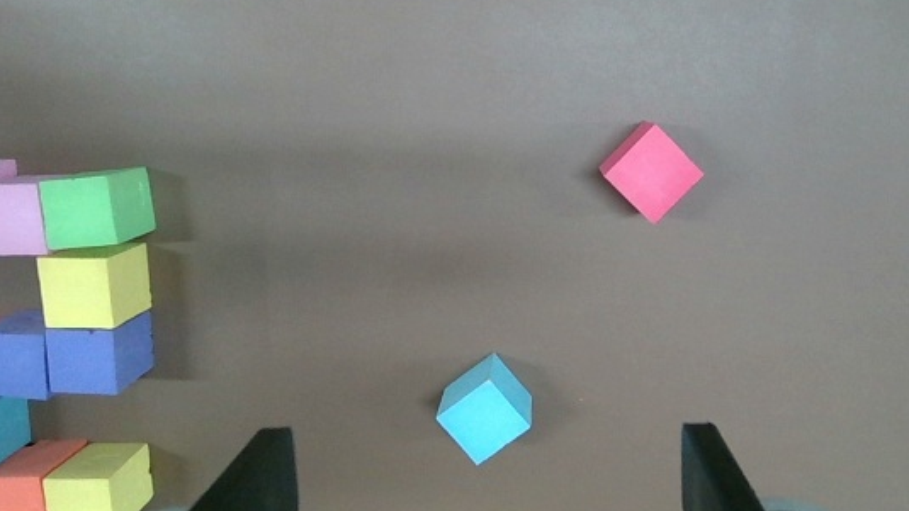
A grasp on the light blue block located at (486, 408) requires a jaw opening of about 75 millimetres.
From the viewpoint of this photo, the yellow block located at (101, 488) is 580 millimetres away.
